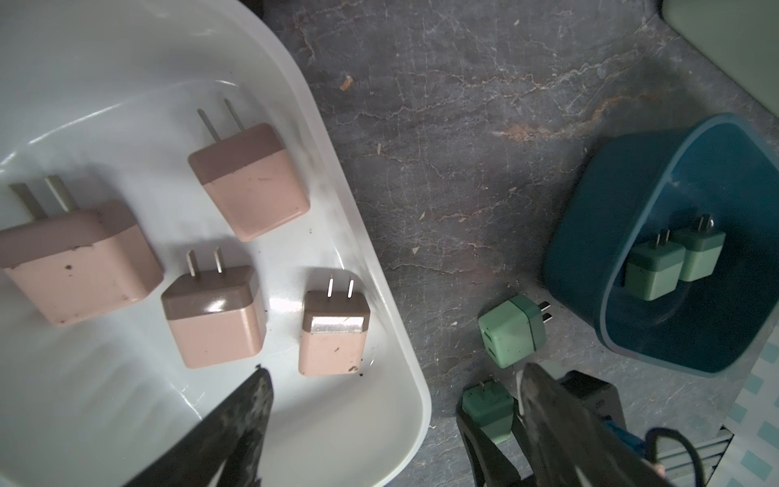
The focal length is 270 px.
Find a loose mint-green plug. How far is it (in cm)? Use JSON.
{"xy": [510, 332], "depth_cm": 22.3}
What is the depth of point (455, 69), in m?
0.18
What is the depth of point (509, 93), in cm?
19.1
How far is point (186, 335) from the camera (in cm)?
14.3
